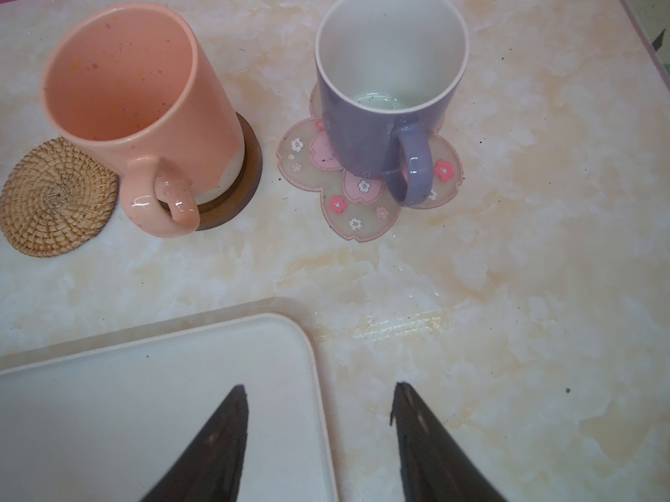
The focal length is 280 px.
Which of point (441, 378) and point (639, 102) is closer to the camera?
point (441, 378)

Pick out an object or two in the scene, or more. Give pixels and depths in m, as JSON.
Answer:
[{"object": "pink flower coaster", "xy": [362, 204], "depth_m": 0.234}]

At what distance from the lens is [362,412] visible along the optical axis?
198 millimetres

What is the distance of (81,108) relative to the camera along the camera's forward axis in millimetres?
160

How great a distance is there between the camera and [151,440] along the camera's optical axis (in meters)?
0.193

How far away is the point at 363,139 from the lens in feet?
0.571

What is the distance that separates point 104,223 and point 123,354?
0.348 feet

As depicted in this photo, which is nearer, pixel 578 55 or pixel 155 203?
pixel 155 203

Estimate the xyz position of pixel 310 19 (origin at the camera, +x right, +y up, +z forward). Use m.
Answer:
(-0.026, 0.225, 0.285)

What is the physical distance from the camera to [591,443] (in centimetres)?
19.5

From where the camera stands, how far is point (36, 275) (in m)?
0.223

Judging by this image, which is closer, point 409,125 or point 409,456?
point 409,456

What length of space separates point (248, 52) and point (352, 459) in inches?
13.57

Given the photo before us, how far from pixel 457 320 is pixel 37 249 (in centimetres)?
34.6

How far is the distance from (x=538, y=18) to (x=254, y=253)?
339 mm

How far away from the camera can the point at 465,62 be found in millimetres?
155

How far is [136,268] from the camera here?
22.4 cm

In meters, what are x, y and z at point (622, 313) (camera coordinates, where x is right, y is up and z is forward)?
(0.201, -0.041, 0.213)
